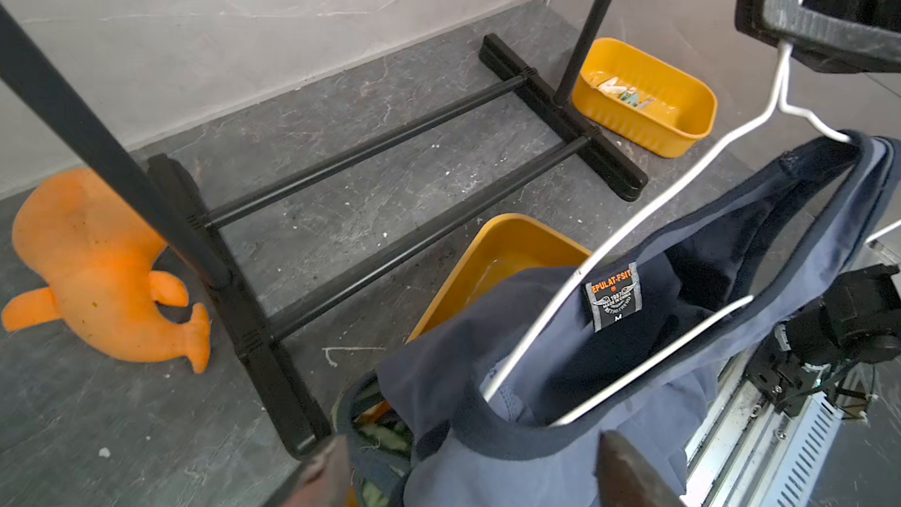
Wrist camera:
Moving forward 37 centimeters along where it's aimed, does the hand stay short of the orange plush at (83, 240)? no
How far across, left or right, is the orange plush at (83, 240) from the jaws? 36.3 centimeters to the left
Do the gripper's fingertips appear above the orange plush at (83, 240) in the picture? no
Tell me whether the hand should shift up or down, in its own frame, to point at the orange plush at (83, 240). down
